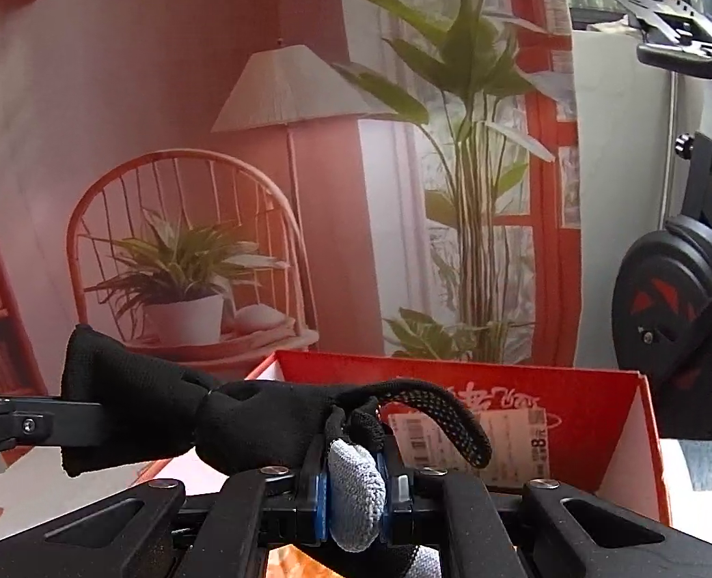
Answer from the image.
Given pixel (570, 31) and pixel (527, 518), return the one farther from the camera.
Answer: Pixel (570, 31).
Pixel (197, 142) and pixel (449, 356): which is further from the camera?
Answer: Pixel (449, 356).
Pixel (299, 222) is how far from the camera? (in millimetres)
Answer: Around 820 mm.
